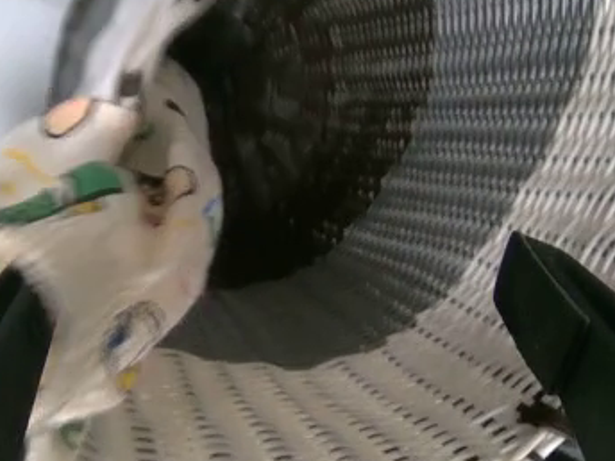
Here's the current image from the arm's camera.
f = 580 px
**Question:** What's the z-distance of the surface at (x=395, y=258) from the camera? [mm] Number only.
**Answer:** 503

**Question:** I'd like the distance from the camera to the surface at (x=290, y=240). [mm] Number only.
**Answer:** 609

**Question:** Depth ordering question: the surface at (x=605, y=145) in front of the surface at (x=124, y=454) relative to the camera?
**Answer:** No.

